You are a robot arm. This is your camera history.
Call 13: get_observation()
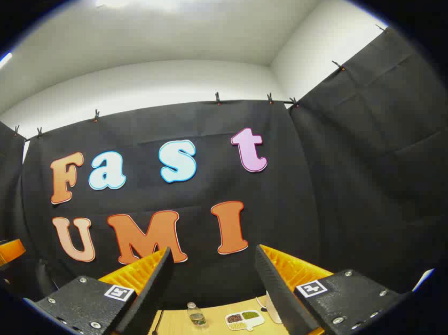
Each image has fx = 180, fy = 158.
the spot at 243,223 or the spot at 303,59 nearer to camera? Between the spot at 243,223 and the spot at 303,59, the one that comes first in depth is the spot at 243,223.
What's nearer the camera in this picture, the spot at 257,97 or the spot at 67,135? Looking at the spot at 257,97 and the spot at 67,135, the camera sits closer to the spot at 67,135.
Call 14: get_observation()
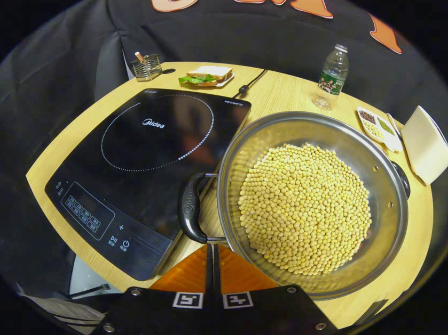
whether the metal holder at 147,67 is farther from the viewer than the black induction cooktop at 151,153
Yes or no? yes
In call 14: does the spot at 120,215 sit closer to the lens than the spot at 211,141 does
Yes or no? yes
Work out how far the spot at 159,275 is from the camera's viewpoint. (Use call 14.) From the lens, the spot at 159,275 is about 15.6 centimeters away.
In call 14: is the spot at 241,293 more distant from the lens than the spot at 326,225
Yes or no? no
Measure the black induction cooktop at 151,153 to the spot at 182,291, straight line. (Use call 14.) Taking depth into account, the black induction cooktop at 151,153 and the spot at 182,291 are 19.0 centimeters apart.
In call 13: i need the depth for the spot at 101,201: The spot at 101,201 is at a depth of 67.9 centimeters.
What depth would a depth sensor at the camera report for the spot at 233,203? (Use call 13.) In camera coordinates, the spot at 233,203 has a depth of 81.9 centimeters.
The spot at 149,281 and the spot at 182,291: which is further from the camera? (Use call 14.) Between the spot at 149,281 and the spot at 182,291, the one lying at greater depth is the spot at 149,281.
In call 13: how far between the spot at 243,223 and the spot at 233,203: The spot at 243,223 and the spot at 233,203 are 12.6 centimeters apart.
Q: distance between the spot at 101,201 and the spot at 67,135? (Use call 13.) The distance separating the spot at 101,201 and the spot at 67,135 is roughly 54.3 centimeters.
